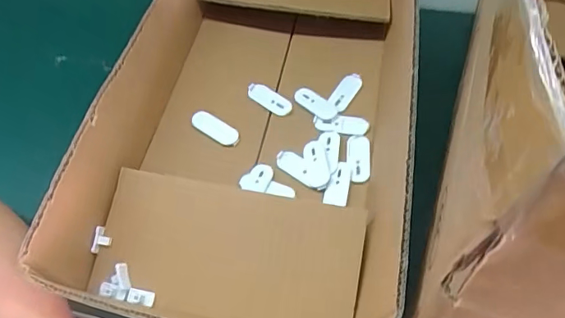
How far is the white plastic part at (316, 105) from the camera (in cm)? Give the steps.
Opposite edges: (296, 90), (334, 117)
True span ≈ 4.3 cm
Span in pixels = √((334 - 296)² + (117 - 90)²) = 47 px
Focal length ≈ 460 px
Depth = focal length × true span / span in pixels = 460 × 4.3 / 47 = 42.1 cm
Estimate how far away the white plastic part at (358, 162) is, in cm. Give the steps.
Opposite edges: (358, 136), (358, 183)
True span ≈ 4.0 cm
Span in pixels = 183 - 136 = 47 px
Depth = focal length × true span / span in pixels = 460 × 4.0 / 47 = 39.1 cm
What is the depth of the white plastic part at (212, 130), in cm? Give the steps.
Opposite edges: (192, 114), (237, 142)
True span ≈ 4.7 cm
Span in pixels = √((237 - 192)² + (142 - 114)²) = 53 px
Depth = focal length × true span / span in pixels = 460 × 4.7 / 53 = 40.8 cm
